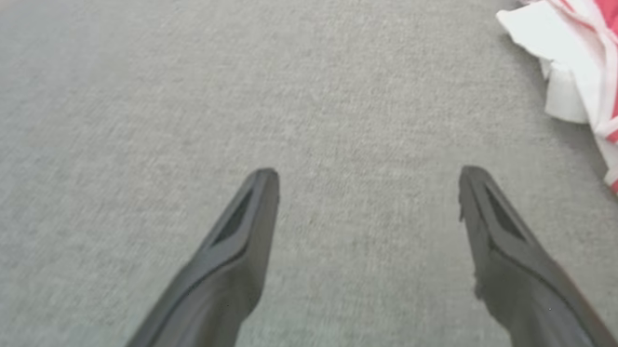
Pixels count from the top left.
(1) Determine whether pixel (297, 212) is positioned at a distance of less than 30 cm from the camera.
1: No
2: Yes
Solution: 2: Yes
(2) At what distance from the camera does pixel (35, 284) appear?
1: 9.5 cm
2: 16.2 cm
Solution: 2: 16.2 cm
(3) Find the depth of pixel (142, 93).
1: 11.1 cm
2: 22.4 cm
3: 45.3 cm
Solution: 2: 22.4 cm
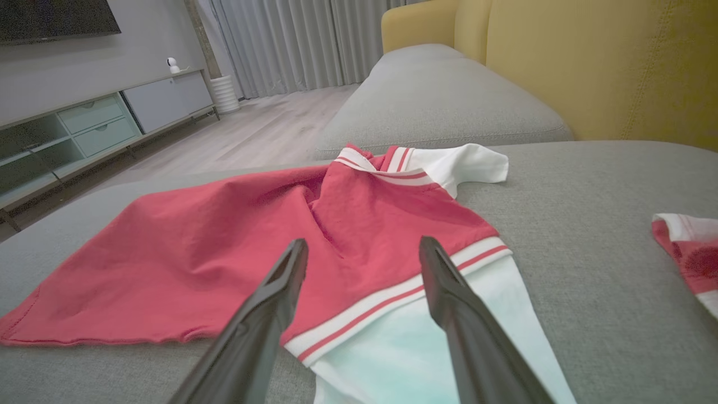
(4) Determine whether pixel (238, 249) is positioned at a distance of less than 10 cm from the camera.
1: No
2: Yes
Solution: 1: No
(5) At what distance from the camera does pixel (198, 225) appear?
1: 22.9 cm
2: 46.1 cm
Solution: 1: 22.9 cm
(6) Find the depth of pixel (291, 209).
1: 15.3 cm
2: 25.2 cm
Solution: 2: 25.2 cm
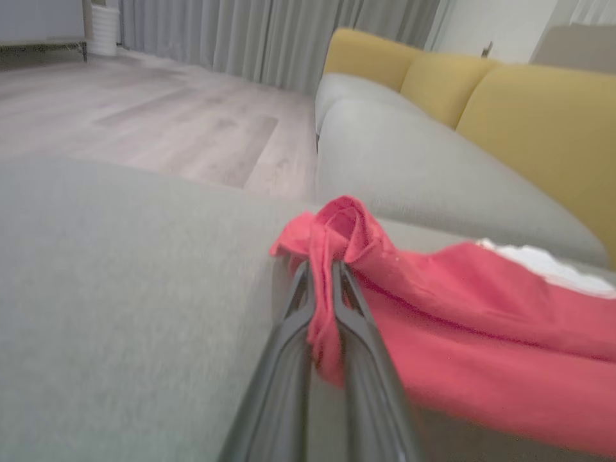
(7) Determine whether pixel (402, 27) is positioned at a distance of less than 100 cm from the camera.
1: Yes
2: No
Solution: 2: No
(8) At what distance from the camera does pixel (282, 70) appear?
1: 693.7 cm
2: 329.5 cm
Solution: 2: 329.5 cm
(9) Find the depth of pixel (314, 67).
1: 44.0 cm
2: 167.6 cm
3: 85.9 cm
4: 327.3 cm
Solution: 4: 327.3 cm
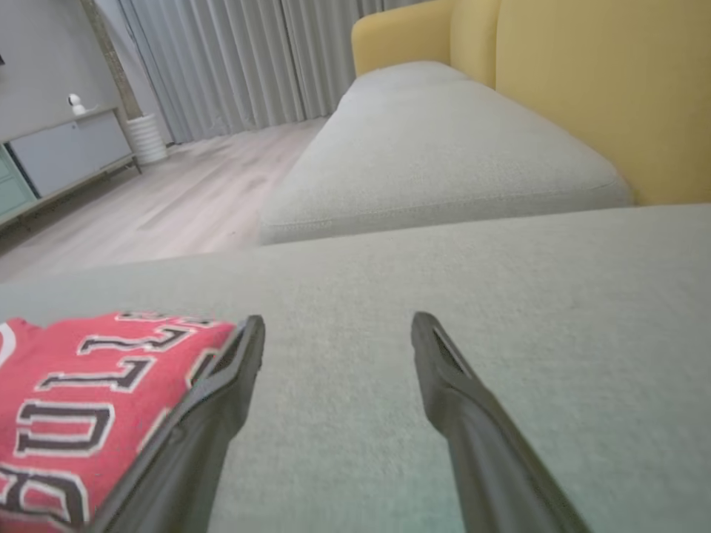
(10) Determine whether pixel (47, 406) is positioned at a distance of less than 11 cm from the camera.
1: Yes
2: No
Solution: 2: No
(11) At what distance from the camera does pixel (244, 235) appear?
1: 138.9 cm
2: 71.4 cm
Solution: 1: 138.9 cm
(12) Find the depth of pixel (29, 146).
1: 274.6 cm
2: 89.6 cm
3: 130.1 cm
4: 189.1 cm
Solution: 4: 189.1 cm
